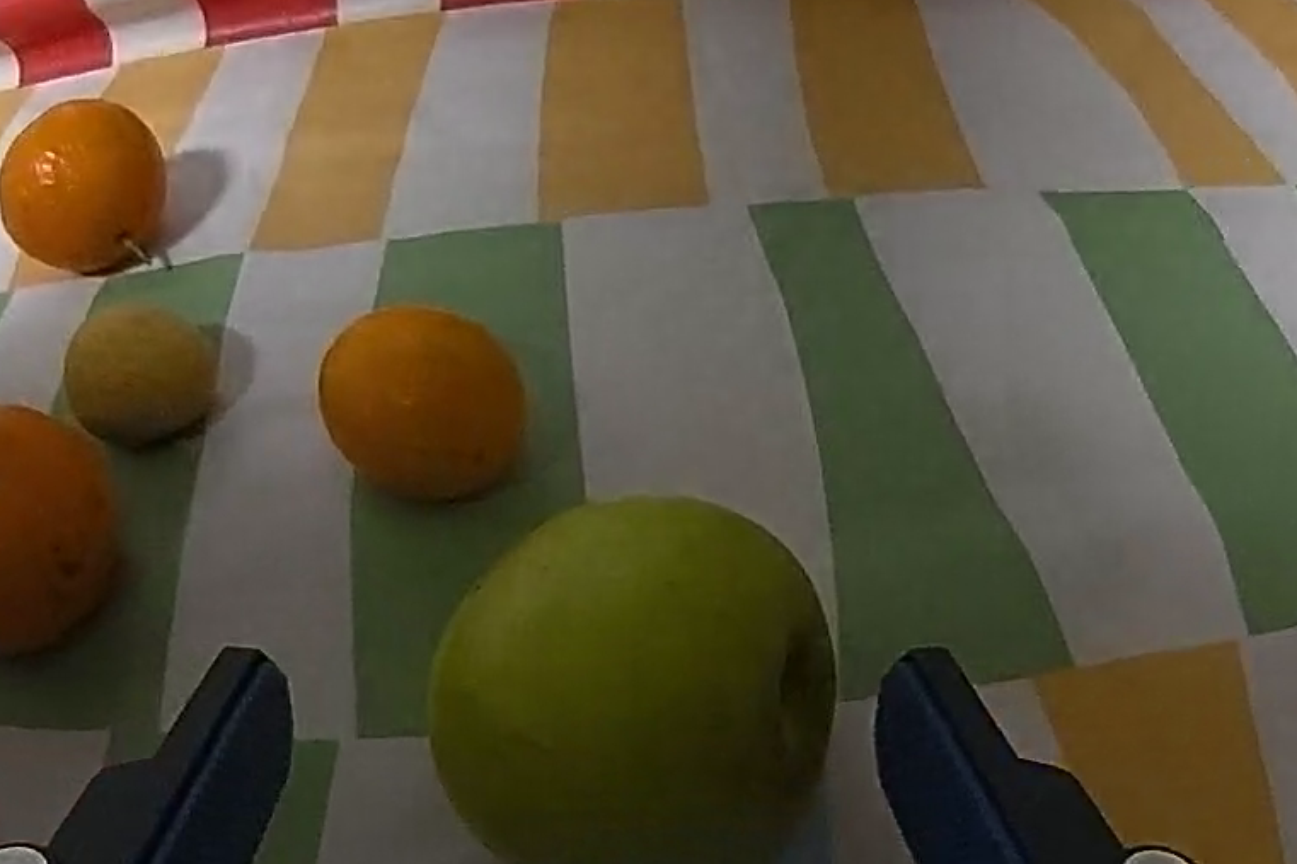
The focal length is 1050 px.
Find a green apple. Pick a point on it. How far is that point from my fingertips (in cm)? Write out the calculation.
Where the fingertips would meet: at (591, 666), depth ≈ 12.9 cm
Green apple: at (629, 708), depth ≈ 10.1 cm
Forward = object depth − fingertip depth = 10.1 − 12.9 = -2.8 cm
Right of the fingertips ≈ 0.4 cm
Down from the fingertips ≈ -0.3 cm
Distance = √(forward² + right² + down²) = √((-2.8)² + 0.4² + (-0.3)²) = 2.8 cm
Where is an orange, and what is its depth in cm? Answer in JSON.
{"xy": [4, 524], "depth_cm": 14.1}
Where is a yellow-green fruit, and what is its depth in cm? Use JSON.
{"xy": [137, 362], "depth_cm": 18.0}
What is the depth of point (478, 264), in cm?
21.8
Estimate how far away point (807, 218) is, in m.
0.219
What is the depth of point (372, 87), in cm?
27.4
